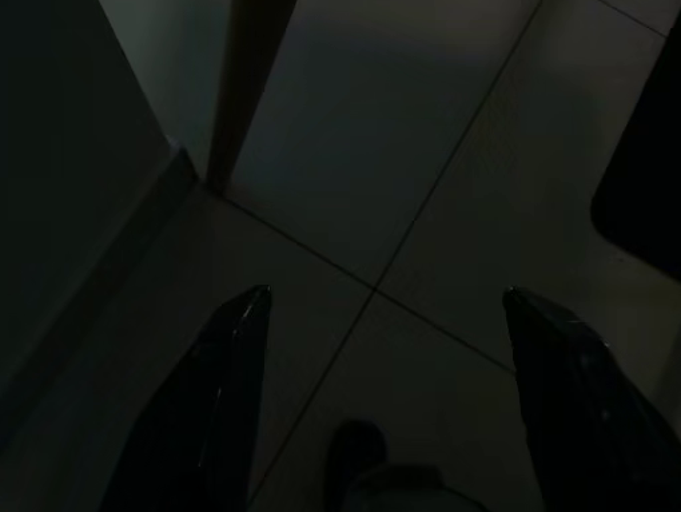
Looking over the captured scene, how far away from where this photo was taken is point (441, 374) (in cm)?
70.5

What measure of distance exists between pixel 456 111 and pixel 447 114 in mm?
13

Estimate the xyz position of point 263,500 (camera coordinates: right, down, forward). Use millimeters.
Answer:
(-89, 287, 654)

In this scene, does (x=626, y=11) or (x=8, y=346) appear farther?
(x=626, y=11)

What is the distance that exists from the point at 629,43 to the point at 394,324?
1.915 ft

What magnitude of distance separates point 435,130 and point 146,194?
40.7 centimetres

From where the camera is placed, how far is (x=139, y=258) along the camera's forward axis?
702 mm

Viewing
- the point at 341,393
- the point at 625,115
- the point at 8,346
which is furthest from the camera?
the point at 625,115

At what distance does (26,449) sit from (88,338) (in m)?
0.138

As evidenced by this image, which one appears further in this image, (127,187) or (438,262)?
(438,262)

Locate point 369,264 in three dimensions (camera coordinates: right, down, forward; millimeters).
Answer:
(39, 10, 730)

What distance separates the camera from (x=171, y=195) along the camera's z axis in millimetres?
688

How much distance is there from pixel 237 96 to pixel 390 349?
36.7cm

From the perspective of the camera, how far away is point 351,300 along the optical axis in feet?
2.353

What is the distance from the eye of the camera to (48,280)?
1.768ft

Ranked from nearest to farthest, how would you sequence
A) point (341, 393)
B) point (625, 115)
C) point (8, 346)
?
point (8, 346) → point (341, 393) → point (625, 115)

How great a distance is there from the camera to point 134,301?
27.39 inches

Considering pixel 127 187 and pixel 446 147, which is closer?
pixel 127 187

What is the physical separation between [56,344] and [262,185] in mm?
311

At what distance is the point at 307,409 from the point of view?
682 millimetres

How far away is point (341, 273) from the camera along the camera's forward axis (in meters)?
0.724

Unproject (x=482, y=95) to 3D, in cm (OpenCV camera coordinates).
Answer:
(21.2, -23.9, 80.5)

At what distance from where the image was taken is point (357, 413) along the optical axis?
2.251 feet
